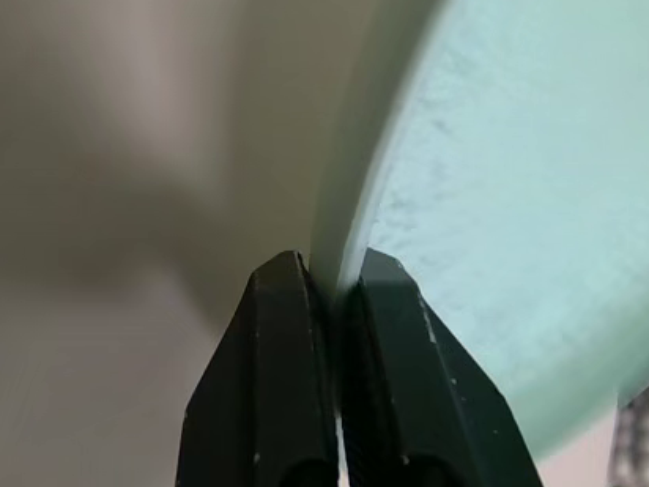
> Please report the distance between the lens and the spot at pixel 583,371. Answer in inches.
7.3 in.
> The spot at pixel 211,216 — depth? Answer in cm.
10.6 cm.
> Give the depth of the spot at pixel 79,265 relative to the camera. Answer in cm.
8.9 cm.
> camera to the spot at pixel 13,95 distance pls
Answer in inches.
3.2 in.
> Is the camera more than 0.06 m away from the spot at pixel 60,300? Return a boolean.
True
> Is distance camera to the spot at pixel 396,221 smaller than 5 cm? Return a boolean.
False
